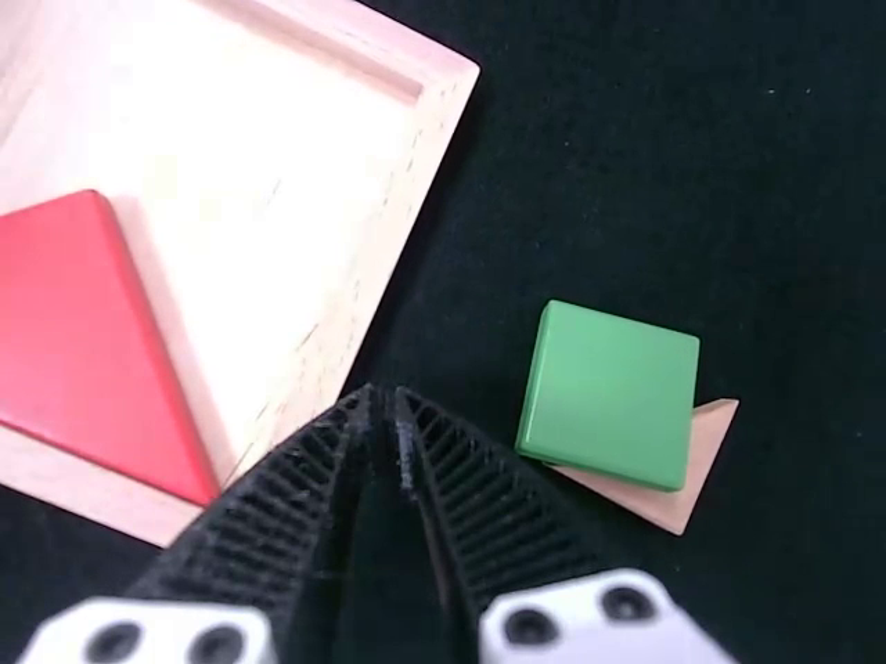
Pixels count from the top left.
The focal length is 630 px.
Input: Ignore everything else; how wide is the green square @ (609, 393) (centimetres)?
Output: About 3.6 cm.
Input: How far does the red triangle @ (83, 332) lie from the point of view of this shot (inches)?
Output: The red triangle @ (83, 332) sits about 5.1 in away.
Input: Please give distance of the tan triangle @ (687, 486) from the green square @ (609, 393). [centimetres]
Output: My estimate is 3.0 cm.
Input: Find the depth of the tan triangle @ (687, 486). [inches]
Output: Estimated at 5.6 in.
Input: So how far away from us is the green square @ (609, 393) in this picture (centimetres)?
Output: Its depth is about 13.5 cm.
